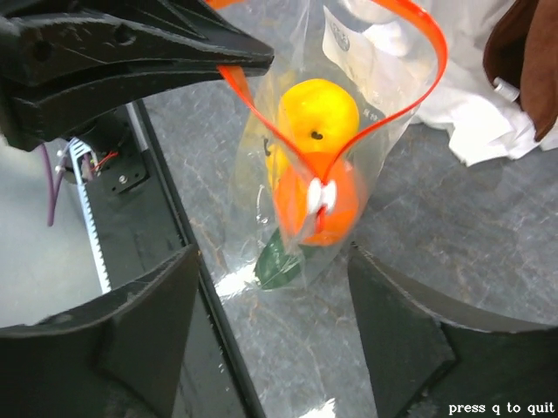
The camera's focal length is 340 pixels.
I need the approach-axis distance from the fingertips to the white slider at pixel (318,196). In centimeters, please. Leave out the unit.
1.6
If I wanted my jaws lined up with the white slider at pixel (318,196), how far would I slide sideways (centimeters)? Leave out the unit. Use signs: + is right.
1.9
